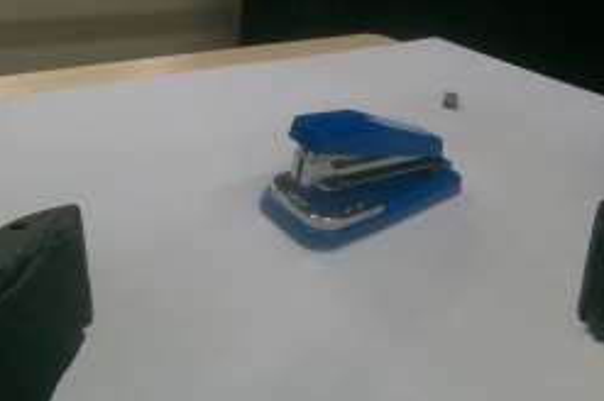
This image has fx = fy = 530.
Q1. Looking at the picture, what's the actual width of the blue stapler?
A1. 7.0 centimeters

Q2. Actual length of the blue stapler, please.
A2. 10.8 centimeters

Q3. Depth reading at the blue stapler?
A3. 30.6 centimeters

